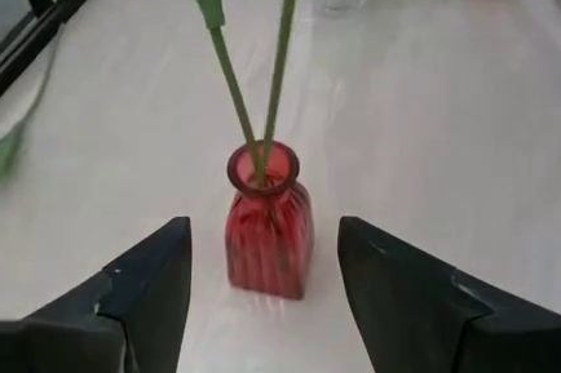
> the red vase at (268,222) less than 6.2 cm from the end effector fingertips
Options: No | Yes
No
